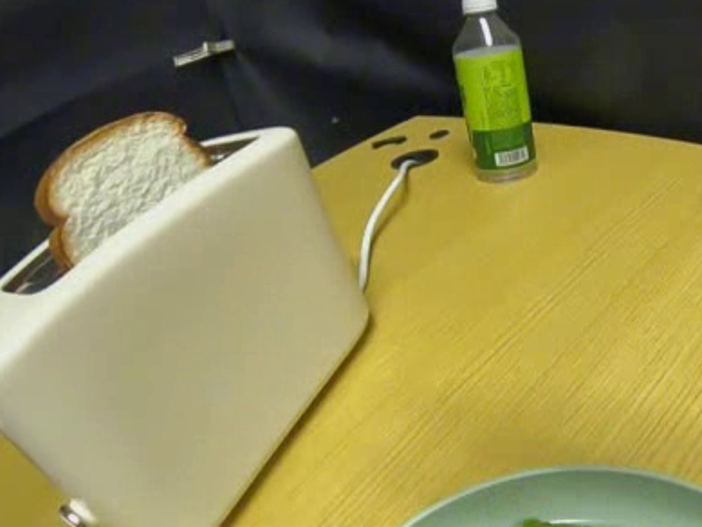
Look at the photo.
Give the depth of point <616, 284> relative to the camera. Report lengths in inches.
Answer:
14 inches
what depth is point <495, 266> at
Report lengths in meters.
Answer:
0.42 meters
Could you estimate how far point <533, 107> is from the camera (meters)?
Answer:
0.70 meters
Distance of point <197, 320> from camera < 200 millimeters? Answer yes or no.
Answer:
No
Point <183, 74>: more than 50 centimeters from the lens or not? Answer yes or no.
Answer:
Yes
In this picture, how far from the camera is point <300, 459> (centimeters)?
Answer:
31 centimeters
